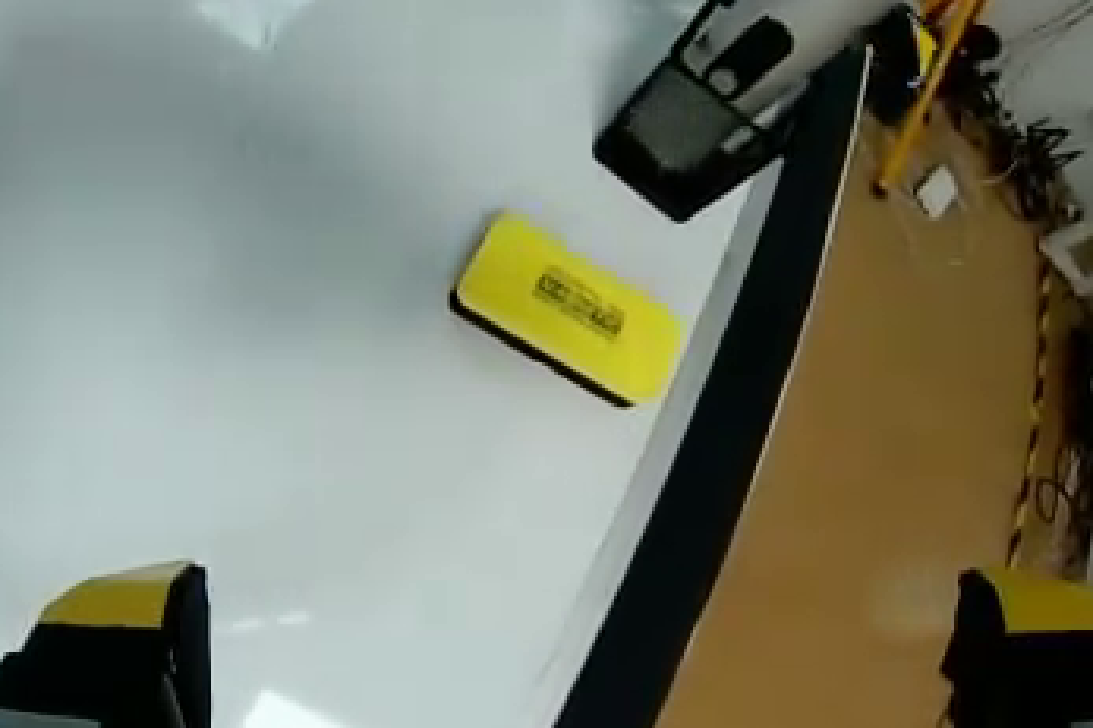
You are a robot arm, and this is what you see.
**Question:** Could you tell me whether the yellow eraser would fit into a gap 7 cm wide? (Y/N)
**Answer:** Y

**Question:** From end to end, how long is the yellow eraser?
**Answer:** That's around 11.1 cm.

